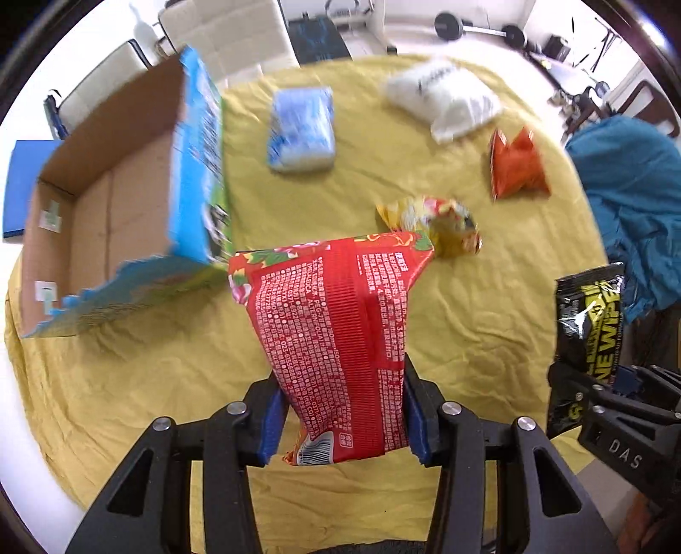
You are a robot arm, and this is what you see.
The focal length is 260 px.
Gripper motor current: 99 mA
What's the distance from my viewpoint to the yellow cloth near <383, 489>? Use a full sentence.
The yellow cloth near <383, 489> appears at a camera distance of 25.7 cm.
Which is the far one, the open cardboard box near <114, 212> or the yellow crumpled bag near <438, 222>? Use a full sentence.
Depth comparison of the open cardboard box near <114, 212> and the yellow crumpled bag near <438, 222>: the farther is the open cardboard box.
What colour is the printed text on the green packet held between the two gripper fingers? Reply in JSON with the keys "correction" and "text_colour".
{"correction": "The packet between the gripper fingers is red, not green.", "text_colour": "white"}
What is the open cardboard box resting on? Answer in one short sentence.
The open cardboard box is resting on a yellow cloth.
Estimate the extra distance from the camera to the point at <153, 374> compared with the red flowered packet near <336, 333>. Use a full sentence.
The additional distance from the camera to the point at <153, 374>, beyond the red flowered packet near <336, 333>, is 19.9 cm.
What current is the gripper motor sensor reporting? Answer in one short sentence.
The gripper motor current is 99 mA.
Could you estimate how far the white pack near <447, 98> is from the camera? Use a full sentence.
The depth at the white pack near <447, 98> is 26.3 cm.
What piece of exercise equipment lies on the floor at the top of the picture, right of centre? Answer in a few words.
A barbell with black weights
